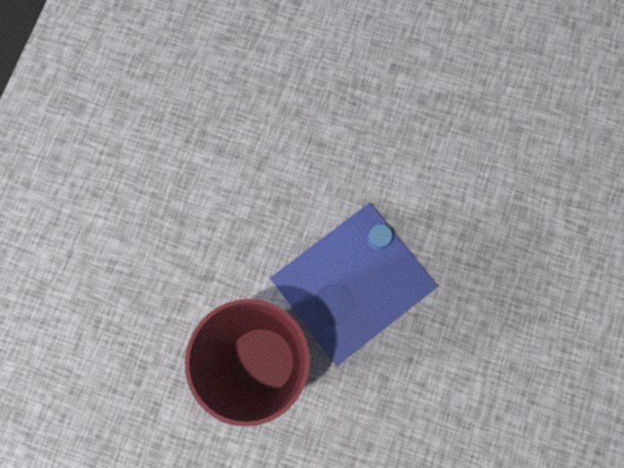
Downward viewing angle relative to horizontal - 78 deg
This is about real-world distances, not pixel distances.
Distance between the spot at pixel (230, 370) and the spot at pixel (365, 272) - 140 millimeters
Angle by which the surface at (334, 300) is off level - 0 deg
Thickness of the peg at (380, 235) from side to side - 18 millimeters
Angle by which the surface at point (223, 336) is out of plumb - 7 deg
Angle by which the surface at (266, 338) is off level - 0 deg
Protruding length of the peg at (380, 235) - 19 millimeters
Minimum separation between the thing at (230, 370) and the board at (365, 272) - 17 millimeters
